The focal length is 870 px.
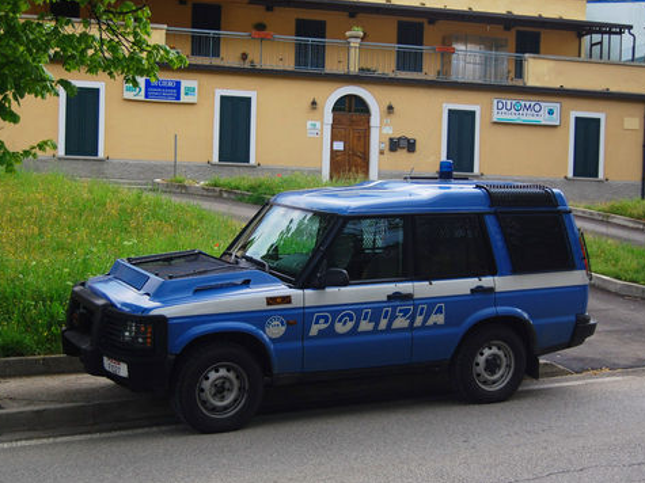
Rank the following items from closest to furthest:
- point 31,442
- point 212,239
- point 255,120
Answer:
point 31,442 → point 212,239 → point 255,120

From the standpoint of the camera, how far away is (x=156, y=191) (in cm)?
1940

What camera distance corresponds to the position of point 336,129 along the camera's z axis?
30316mm

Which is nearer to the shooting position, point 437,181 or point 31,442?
point 31,442

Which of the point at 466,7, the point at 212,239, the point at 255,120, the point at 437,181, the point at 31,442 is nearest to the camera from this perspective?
the point at 31,442

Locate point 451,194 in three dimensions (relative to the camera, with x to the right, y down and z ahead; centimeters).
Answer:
(120, -44, 813)

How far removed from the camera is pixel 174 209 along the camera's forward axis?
51.7 feet

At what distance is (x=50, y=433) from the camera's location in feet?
22.8

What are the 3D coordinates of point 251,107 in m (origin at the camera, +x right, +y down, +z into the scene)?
(-2.37, -4.49, 29.14)

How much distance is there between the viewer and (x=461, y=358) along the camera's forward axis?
7.97 metres

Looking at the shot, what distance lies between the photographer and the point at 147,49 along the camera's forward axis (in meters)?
8.53

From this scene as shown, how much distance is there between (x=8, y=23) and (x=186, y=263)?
8.43 feet

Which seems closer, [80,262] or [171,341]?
[171,341]

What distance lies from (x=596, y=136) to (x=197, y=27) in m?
15.4

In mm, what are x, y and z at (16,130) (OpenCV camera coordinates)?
(-9499, -3442, 26804)

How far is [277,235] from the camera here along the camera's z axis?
8039 mm

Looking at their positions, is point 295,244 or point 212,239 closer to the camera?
point 295,244

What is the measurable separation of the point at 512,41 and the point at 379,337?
31.0m

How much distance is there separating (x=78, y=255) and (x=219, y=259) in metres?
3.71

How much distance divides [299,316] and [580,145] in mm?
27352

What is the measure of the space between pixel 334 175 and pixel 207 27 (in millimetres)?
7885

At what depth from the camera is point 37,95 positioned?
7.48m

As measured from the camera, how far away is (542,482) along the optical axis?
592cm
